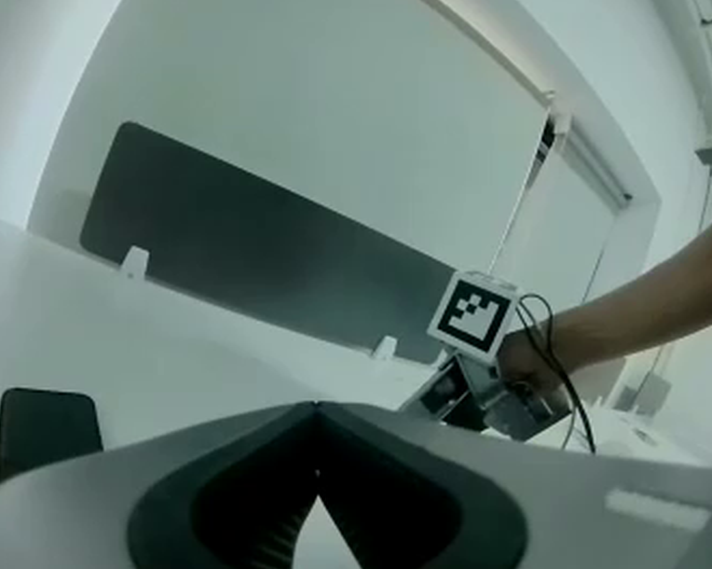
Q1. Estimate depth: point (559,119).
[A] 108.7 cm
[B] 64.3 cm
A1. [A]

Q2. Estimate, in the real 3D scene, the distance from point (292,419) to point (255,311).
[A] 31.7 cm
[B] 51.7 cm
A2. [B]

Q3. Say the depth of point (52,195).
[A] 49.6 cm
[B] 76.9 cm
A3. [A]

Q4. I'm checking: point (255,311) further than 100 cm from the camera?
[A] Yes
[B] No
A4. [B]

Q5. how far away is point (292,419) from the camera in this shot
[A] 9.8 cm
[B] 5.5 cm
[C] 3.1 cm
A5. [A]

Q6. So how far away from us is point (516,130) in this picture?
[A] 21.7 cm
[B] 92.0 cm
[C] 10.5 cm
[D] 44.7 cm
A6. [B]

